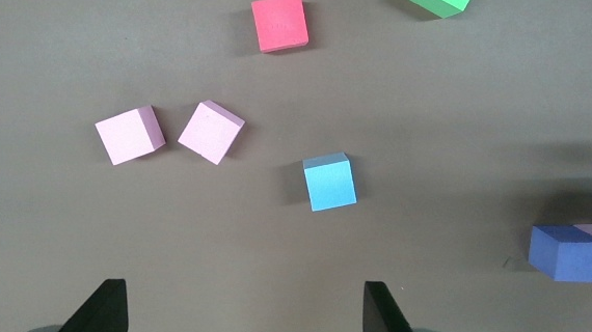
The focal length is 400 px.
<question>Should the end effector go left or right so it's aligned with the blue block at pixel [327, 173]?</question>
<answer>right</answer>
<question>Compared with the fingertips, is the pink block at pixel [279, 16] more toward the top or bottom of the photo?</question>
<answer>top</answer>
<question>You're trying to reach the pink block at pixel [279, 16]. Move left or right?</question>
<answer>right</answer>
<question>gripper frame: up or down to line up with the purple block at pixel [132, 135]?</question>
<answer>up</answer>
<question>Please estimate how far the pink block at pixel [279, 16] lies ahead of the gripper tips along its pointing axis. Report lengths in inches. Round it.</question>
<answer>14 in</answer>
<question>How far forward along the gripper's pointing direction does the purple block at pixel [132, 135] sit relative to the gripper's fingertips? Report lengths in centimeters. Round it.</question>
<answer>37 cm</answer>
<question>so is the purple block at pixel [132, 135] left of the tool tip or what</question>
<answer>yes</answer>
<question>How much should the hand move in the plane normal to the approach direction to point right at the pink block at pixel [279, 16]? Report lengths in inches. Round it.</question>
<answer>right: 1 in, up: 8 in</answer>
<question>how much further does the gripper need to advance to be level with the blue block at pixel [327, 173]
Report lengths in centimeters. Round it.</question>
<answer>37 cm</answer>
